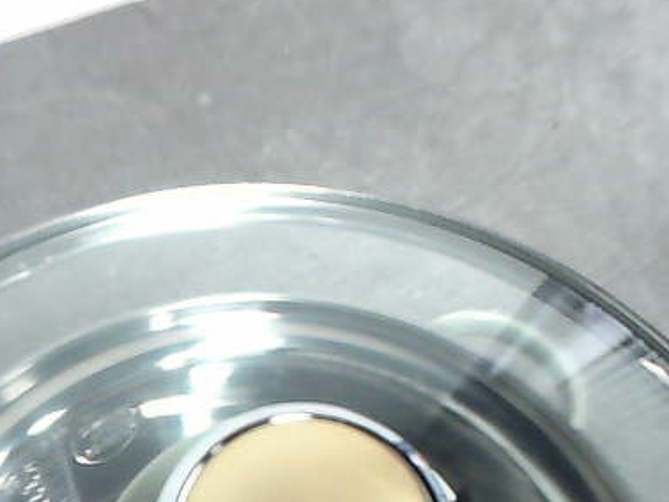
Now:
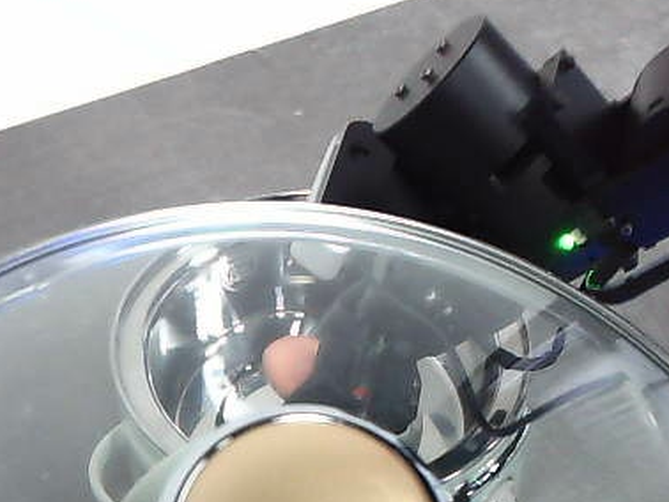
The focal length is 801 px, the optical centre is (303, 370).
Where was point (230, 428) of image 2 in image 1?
moved
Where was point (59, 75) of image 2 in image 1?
out of view
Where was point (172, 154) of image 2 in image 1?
[15, 166]
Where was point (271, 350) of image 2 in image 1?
out of view
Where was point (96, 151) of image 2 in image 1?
out of view
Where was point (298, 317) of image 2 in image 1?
out of view
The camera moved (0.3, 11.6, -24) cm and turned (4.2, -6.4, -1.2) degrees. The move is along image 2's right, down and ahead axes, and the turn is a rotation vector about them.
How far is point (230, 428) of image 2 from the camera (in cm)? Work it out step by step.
Match in image 1: it moved, so can't triangulate
Depth by eye: about 11.7 cm
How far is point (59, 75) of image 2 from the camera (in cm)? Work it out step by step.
Match in image 1: out of view, so can't triangulate
Depth by eye: about 81.5 cm
